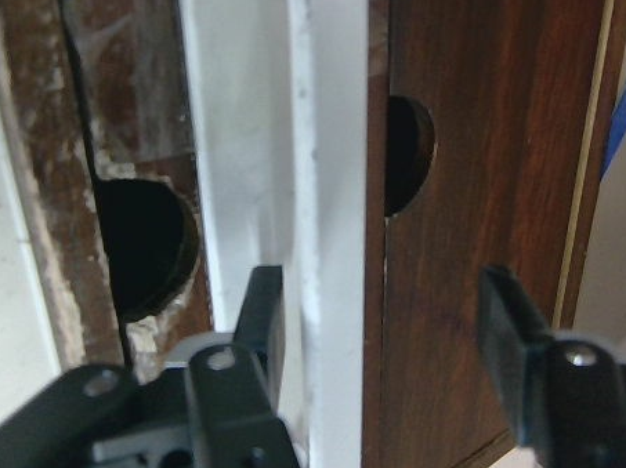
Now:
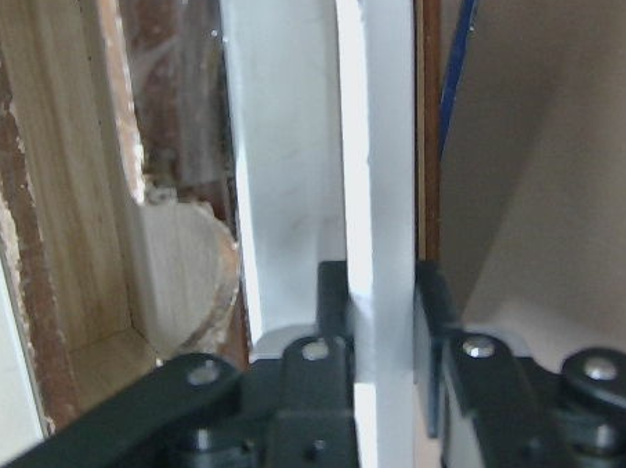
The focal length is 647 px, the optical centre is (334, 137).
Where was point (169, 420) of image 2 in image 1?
on the gripper
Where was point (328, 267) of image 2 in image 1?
moved
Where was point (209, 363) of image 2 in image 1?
on the gripper
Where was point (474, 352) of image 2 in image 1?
on the gripper
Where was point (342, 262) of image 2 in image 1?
moved
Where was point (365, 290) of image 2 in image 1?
moved
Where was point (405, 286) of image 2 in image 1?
moved
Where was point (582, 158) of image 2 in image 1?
out of view
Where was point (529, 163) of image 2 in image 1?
out of view
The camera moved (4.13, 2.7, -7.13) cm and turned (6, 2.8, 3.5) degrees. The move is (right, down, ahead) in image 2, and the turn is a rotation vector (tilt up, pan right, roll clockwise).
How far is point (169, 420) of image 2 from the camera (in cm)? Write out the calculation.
Match in image 1: it moves with the camera, so can't triangulate
Estimated depth: about 9.3 cm
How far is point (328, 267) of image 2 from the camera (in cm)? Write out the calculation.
Match in image 1: it moved, so can't triangulate
Estimated depth: about 14.5 cm
